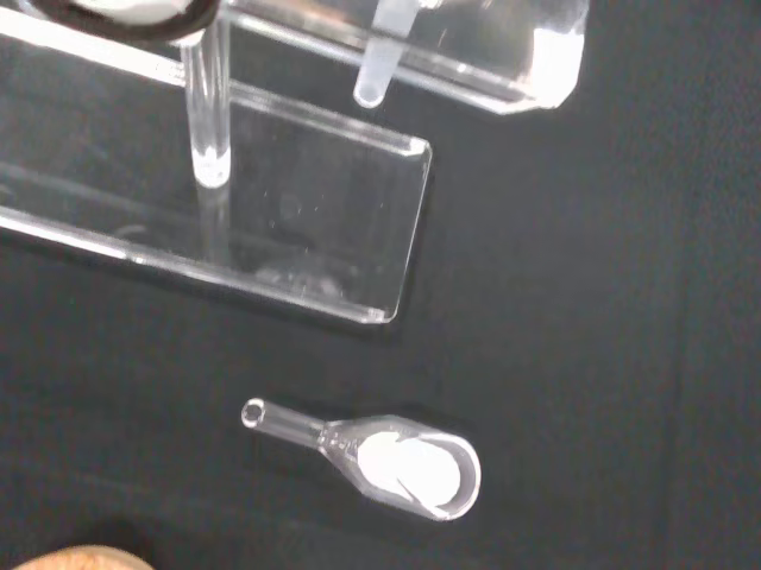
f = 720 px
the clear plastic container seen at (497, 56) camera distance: 17 centimetres
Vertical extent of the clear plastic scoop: 2 centimetres
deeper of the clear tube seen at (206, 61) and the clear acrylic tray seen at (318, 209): the clear acrylic tray
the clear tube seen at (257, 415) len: 4 centimetres
